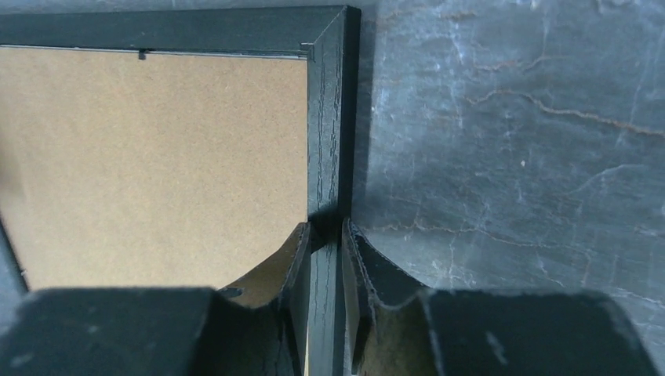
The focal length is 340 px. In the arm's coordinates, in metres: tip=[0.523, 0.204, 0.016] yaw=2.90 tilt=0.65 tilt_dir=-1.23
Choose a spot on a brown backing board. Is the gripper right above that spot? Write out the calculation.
Brown backing board: at (153, 145)
Where the gripper would land: (330, 223)
Error right in the image ~ -0.110 m
Error up in the image ~ 0.025 m
Image right, in the arm's axes = (cos(yaw), sin(yaw)) = (cos(2.90), sin(2.90)) = (-0.971, 0.239)
Image up, in the arm's axes = (-sin(yaw), cos(yaw)) = (-0.239, -0.971)
Move = error right * image right + error up * image up = -0.110 * (-0.971, 0.239) + 0.025 * (-0.239, -0.971) = (0.101, -0.051) m
Goal = tip + move = (0.523, 0.204) + (0.101, -0.051) = (0.624, 0.153) m
Distance to move = sqrt(0.101**2 + (-0.051)**2) = 0.113 m
Lined up (within 0.02 m)? 0.113 >= 0.02, so no
